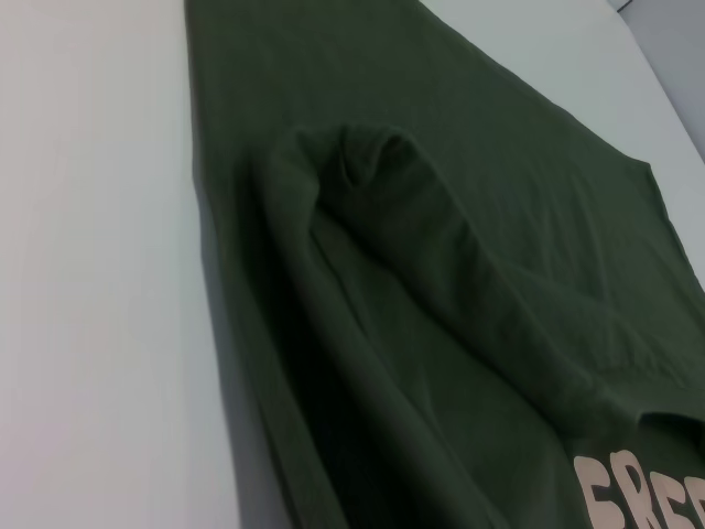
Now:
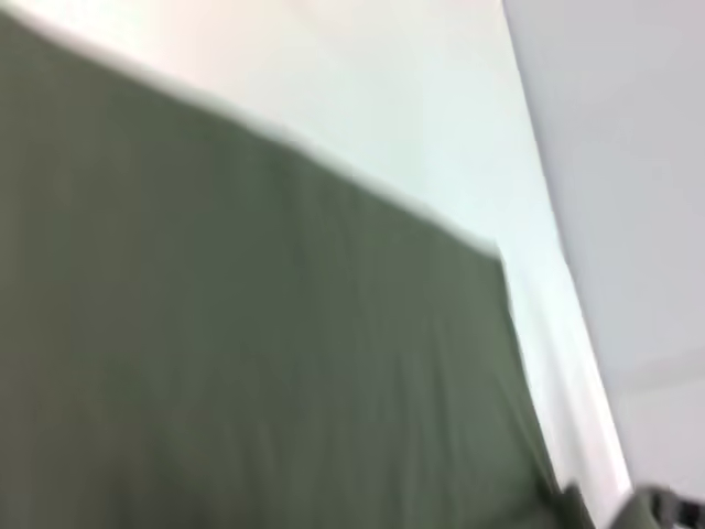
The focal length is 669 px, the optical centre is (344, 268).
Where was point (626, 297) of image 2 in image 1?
out of view
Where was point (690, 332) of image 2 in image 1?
out of view
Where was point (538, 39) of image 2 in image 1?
out of view
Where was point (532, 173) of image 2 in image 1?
out of view
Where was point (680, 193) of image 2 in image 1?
out of view
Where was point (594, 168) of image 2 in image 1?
out of view
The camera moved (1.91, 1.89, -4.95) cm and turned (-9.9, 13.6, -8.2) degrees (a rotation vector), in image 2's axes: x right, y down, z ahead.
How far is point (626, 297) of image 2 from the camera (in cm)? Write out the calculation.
Match in image 1: out of view, so can't triangulate
Estimated depth ≈ 88.9 cm
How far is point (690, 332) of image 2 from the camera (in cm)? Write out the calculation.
Match in image 1: out of view, so can't triangulate
Estimated depth ≈ 84.2 cm
